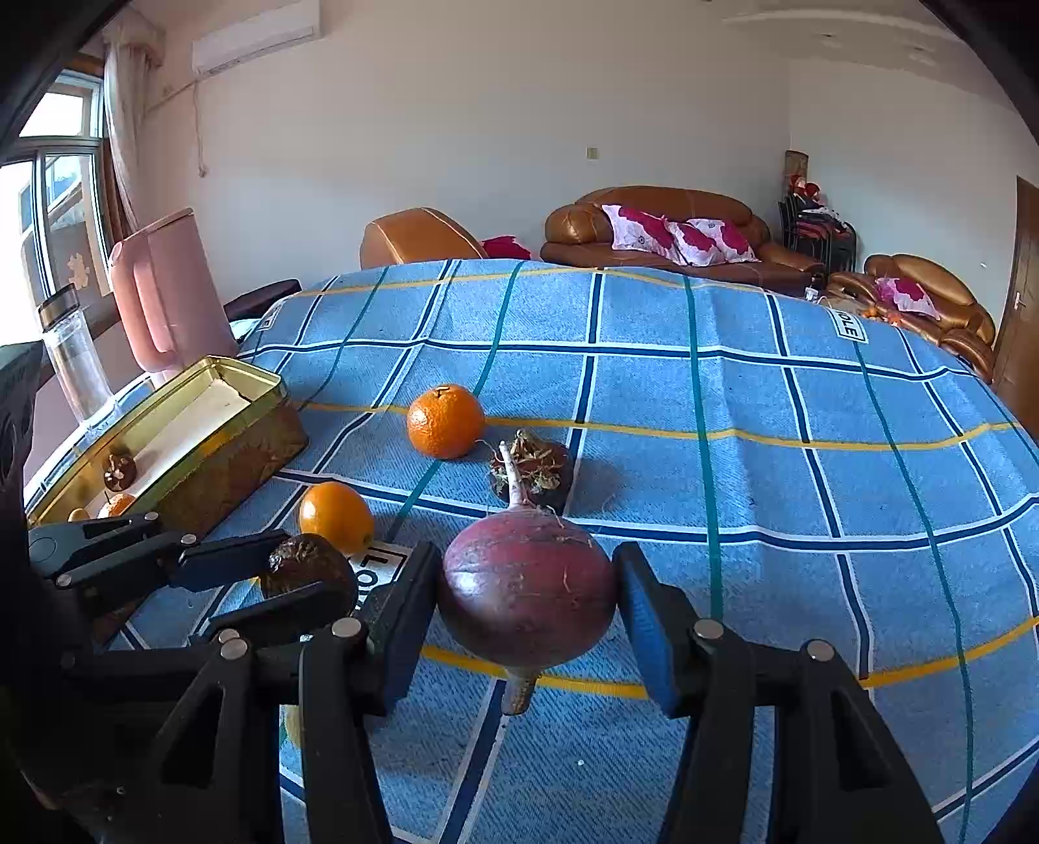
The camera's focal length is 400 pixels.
will need to grip the orange near 445,417, how wide is it
Use inches.

approximately 1.8 in

Using depth, how far is the gold tray near 221,470 from the orange near 445,417? Use inches.

approximately 6.0 in

